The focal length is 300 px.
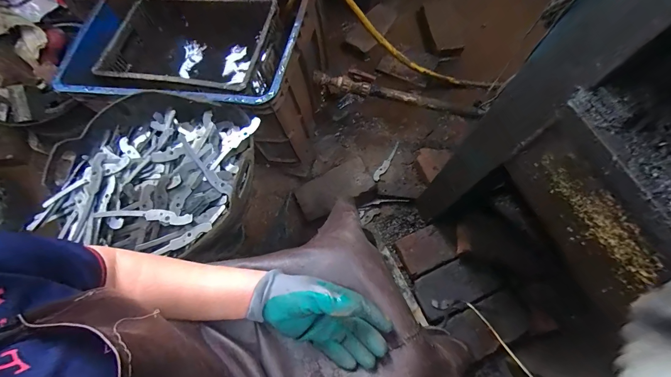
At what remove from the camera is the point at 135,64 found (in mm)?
936

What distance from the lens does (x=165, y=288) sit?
1.134ft

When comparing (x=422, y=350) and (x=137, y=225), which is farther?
(x=137, y=225)

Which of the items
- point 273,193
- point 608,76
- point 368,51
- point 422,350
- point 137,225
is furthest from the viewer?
point 368,51

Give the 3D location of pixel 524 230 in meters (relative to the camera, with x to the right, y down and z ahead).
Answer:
(0.506, 0.113, 0.798)

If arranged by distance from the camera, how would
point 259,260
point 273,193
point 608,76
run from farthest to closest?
1. point 273,193
2. point 259,260
3. point 608,76

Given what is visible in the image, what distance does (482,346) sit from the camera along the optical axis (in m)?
0.750

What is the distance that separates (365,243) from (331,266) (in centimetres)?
6.7

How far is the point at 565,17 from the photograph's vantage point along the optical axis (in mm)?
312

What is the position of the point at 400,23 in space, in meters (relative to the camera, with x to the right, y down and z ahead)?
(0.271, -0.694, 1.251)

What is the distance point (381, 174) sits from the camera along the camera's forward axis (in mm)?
968

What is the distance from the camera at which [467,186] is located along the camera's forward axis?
59.5cm

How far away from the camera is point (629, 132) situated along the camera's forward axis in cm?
30.3

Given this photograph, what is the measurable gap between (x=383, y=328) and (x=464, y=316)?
51.8 centimetres

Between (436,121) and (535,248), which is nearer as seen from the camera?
(535,248)

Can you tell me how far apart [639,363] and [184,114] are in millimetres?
798

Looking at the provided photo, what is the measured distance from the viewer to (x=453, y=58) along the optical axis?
1.169 m

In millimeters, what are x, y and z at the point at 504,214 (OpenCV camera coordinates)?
(467, 72, 823)

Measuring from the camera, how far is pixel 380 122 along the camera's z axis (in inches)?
42.25

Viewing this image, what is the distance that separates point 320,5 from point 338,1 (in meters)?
0.070

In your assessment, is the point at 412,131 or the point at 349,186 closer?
the point at 349,186

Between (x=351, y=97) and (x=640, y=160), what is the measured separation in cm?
89.5

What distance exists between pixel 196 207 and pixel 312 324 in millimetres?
359
